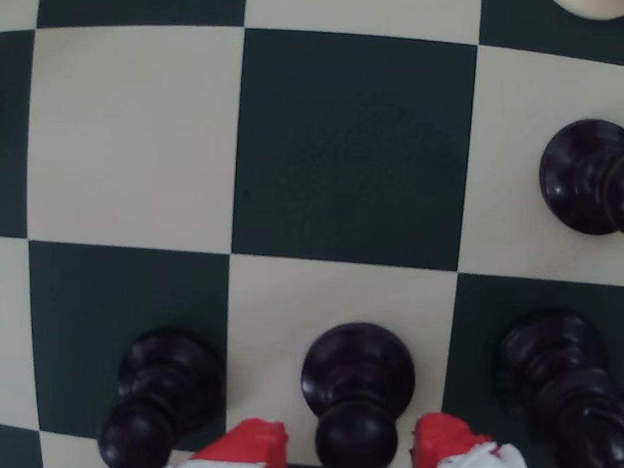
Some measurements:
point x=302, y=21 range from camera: 11.7 cm
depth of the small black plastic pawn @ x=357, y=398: 10.6 cm
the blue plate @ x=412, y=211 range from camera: blue plate not visible
